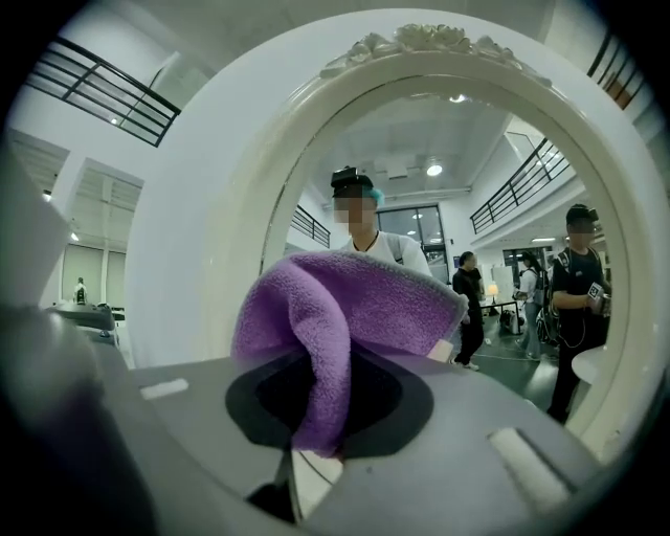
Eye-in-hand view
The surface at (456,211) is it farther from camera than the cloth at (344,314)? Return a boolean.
True
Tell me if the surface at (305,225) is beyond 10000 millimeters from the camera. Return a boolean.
False
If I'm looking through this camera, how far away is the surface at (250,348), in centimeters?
9.8 centimeters
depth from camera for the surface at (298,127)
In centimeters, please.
12.2 centimeters
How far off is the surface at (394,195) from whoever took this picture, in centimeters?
553.0 centimeters
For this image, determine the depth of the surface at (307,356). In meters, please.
0.078 meters
